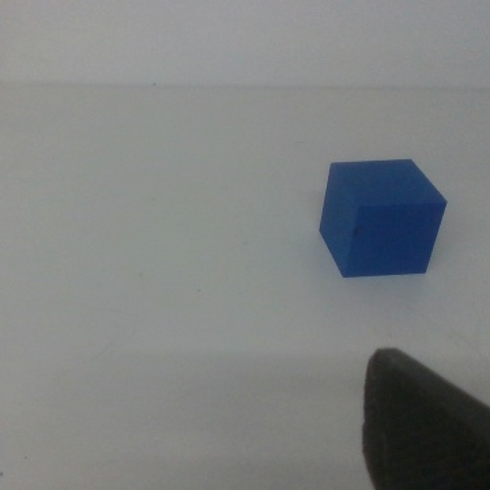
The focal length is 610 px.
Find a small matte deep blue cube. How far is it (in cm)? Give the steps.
Location: (381, 219)
Opposite edges: (321, 218), (441, 218)
Apparent span = 441 - 321 = 120 px
Real span ~ 7.2 cm
Distance = focal length * real span / apparent span = 610 * 7.2 / 120 = 36.6 cm
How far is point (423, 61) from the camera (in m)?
0.595
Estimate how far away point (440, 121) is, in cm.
54.5
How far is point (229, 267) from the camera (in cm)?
37.7
